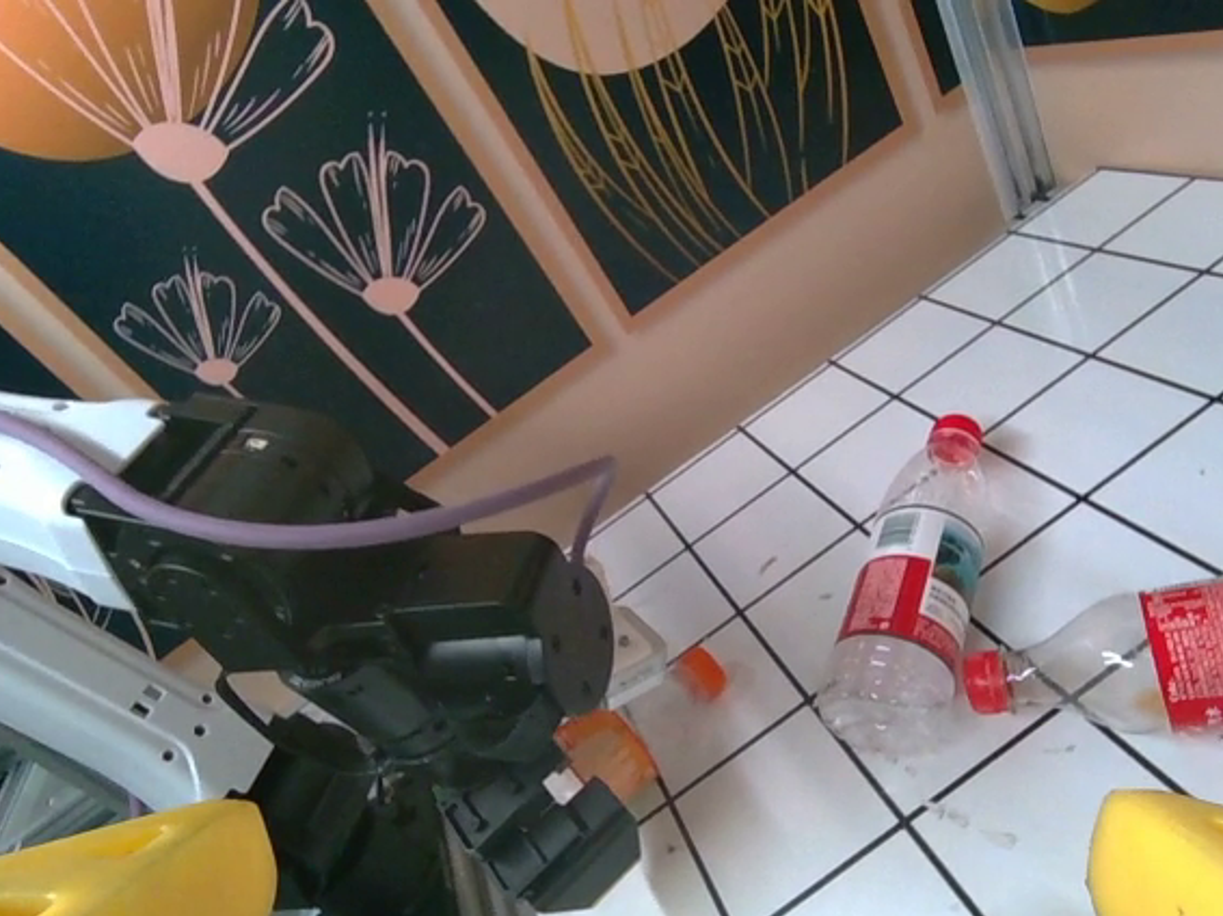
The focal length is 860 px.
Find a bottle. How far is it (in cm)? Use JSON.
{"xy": [884, 696], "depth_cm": 42.1}
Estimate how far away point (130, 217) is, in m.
0.609
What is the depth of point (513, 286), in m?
0.720
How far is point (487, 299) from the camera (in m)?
0.717
